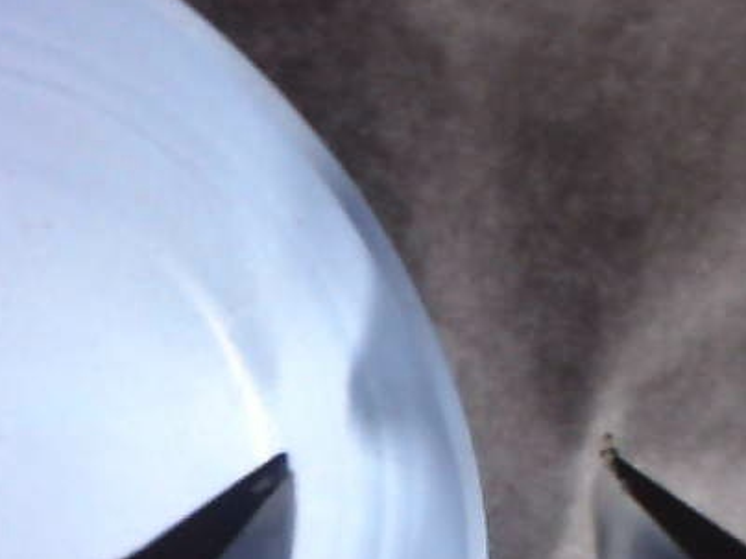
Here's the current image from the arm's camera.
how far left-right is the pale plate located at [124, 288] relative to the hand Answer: 2.3 inches left
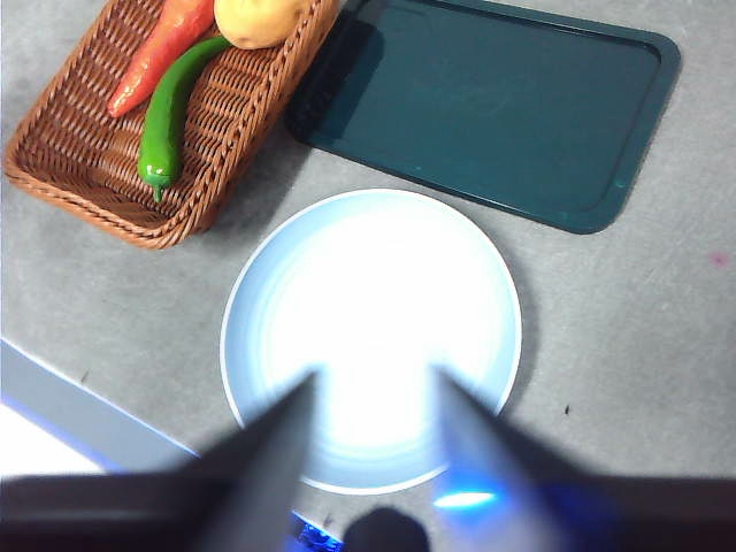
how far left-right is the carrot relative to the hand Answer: 6.3 inches left
